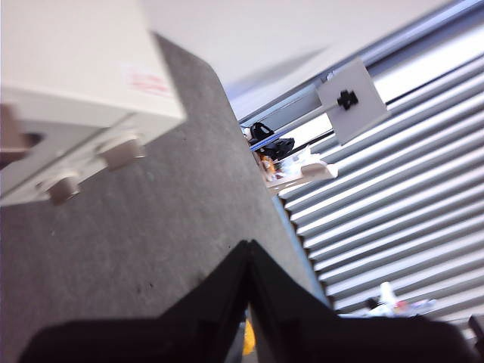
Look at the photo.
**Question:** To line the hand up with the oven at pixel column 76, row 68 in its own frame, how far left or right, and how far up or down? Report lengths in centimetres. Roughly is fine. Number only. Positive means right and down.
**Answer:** [-10, -6]

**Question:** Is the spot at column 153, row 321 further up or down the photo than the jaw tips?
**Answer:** down

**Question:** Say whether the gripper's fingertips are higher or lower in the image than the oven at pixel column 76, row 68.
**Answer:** lower

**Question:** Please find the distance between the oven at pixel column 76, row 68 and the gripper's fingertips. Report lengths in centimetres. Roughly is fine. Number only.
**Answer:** 15

